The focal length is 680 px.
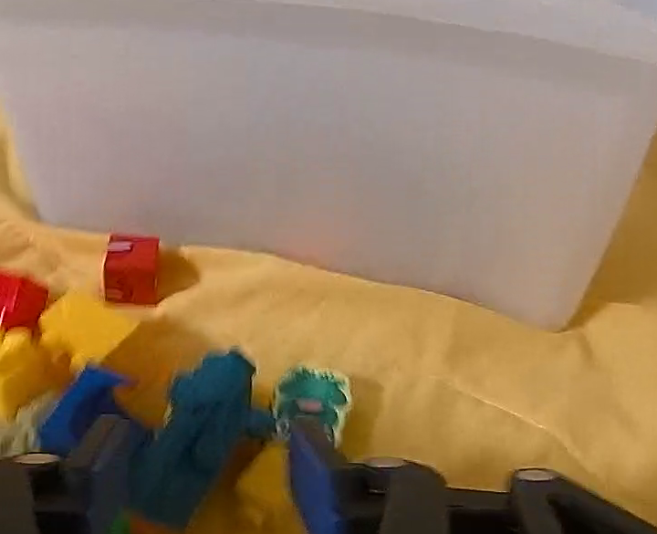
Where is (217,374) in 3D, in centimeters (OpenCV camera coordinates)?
(-3.2, 3.1, 19.4)

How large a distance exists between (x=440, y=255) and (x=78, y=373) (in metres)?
0.13

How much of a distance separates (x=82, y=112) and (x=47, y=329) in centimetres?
7.8

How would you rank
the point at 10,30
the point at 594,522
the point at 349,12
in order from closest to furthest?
the point at 594,522 < the point at 349,12 < the point at 10,30

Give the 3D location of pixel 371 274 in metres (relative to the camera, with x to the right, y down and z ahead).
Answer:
(0.016, 0.003, 0.253)

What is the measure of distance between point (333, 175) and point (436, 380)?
3.05 inches

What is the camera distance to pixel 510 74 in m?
0.18

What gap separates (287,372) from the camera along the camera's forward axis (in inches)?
8.52

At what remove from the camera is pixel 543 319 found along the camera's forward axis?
0.25 m

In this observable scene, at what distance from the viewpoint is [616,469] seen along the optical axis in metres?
0.21

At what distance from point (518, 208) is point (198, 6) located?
4.64 inches

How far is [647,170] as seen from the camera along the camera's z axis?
34.0cm

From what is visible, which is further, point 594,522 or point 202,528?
point 202,528

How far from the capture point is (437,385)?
230 millimetres

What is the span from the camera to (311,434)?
123 millimetres

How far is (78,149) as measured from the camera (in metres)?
0.24

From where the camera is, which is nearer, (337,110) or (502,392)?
(337,110)

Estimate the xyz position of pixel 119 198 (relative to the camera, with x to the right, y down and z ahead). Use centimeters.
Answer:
(-8.0, -2.7, 25.5)

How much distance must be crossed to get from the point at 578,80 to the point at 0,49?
0.620ft

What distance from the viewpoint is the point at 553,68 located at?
0.17 m

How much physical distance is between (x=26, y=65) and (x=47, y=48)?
14mm

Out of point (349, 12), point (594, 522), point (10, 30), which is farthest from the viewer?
point (10, 30)

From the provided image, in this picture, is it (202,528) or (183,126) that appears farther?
(183,126)
